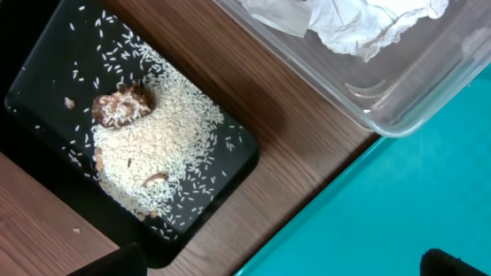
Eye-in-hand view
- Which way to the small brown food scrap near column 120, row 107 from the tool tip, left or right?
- Left, judging by the image.
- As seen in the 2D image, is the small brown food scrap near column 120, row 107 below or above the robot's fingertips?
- In the 2D image, the small brown food scrap near column 120, row 107 is above the robot's fingertips.
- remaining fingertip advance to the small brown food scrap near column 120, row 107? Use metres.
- It's 0.206 m.
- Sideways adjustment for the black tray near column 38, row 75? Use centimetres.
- 26.9 cm left to line up with the black tray near column 38, row 75.
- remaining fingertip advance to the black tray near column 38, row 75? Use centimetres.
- 24.8 cm ahead.
